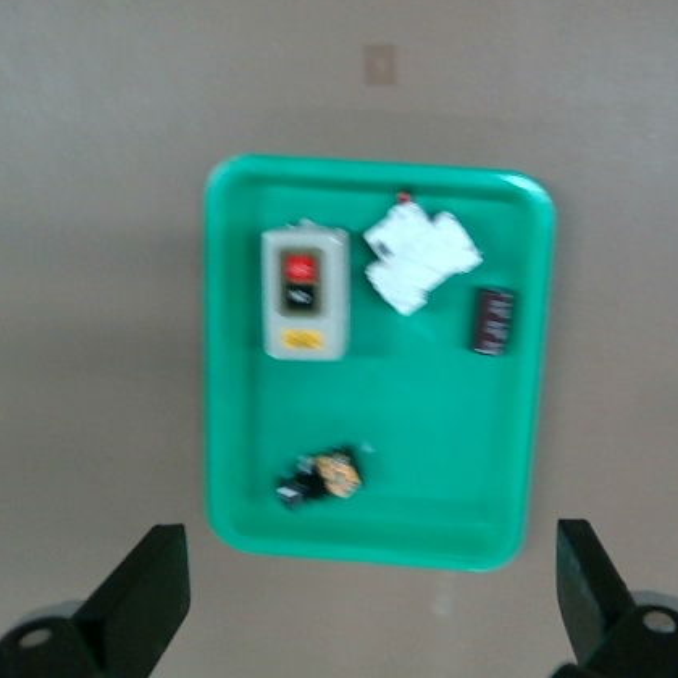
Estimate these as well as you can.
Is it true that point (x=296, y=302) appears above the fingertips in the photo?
Yes.
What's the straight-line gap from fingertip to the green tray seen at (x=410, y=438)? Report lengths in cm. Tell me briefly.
roughly 37.2 cm
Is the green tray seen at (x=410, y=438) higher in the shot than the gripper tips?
Yes.
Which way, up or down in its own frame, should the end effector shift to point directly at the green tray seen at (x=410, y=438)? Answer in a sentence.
You'd move down.
